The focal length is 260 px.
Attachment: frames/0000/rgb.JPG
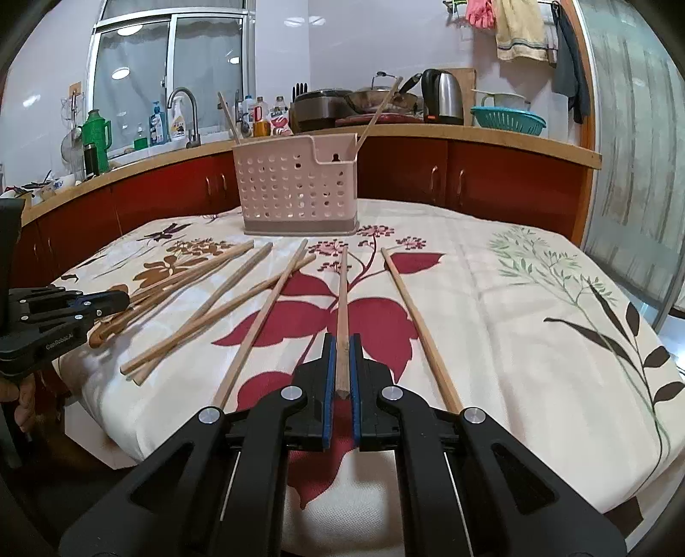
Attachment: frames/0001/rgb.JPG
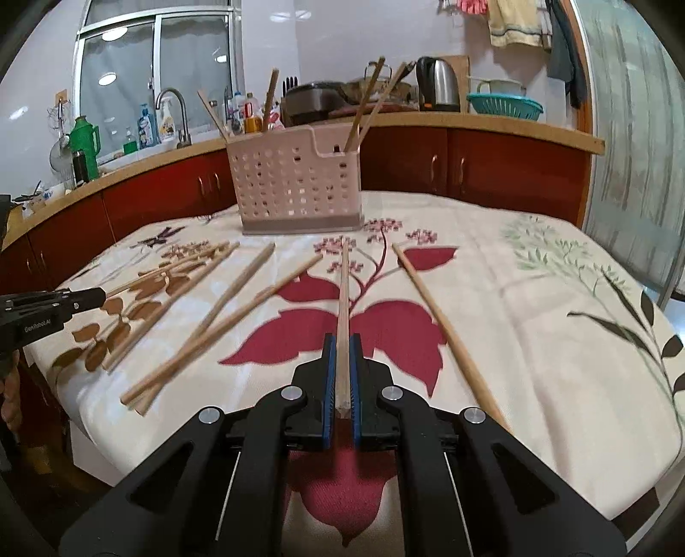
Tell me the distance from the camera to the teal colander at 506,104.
616 millimeters
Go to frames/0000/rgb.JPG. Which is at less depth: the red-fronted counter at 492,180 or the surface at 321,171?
the surface at 321,171
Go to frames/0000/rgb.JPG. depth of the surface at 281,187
356 millimeters
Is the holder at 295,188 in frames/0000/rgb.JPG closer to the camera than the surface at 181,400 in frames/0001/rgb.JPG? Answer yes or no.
no
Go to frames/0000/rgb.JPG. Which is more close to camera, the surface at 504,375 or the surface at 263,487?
the surface at 263,487
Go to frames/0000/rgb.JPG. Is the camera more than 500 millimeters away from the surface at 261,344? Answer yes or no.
no
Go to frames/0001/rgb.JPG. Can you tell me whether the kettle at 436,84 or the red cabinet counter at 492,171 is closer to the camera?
the red cabinet counter
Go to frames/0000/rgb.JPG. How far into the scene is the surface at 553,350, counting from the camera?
154 millimeters
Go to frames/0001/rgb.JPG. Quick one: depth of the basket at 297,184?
328 millimeters
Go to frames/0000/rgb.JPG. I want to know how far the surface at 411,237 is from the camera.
363 millimeters
